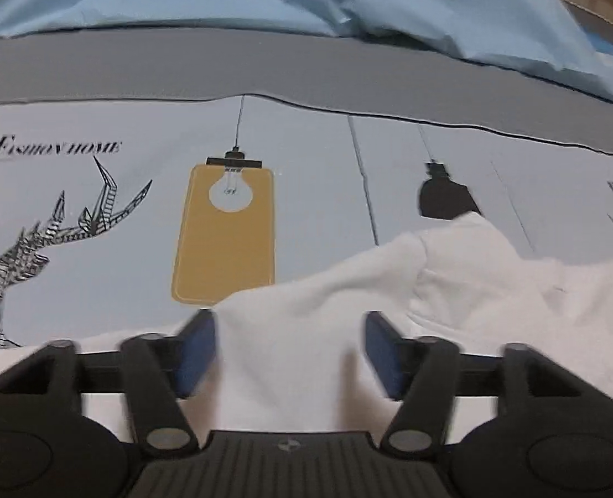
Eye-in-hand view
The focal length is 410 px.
(1) Estimate depth: the spot at (413, 300).
Solution: Around 0.203 m.
(2) Camera-to-spot at (5, 266) range?
Solution: Approximately 0.215 m.
(3) Which is nearer to us in this shot, the spot at (68, 265) or the spot at (424, 42)?
Solution: Looks like the spot at (68, 265).
(4) How much more depth does the spot at (266, 30) have than the spot at (188, 232)?
Solution: Looks like 0.191 m.
(5) distance from camera to the spot at (245, 194)?
Solution: Somewhere near 0.282 m.
(6) Compute the norm of the vector from the spot at (5, 266) to the spot at (266, 30).
Solution: Approximately 0.392 m.
(7) What's the straight distance from the spot at (68, 265) over to the spot at (424, 42)?
Solution: They're about 0.471 m apart.
